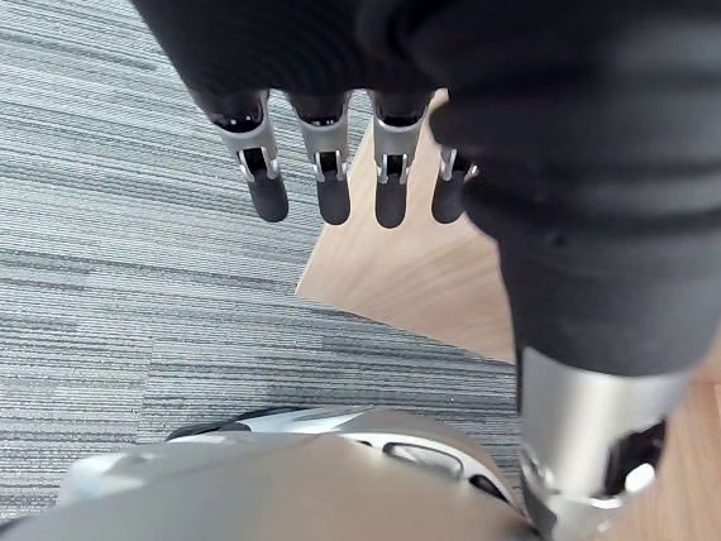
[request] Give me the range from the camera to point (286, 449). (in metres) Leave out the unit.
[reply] 0.112
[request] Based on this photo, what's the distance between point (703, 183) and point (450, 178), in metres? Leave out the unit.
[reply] 0.110
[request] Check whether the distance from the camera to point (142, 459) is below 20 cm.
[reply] Yes.
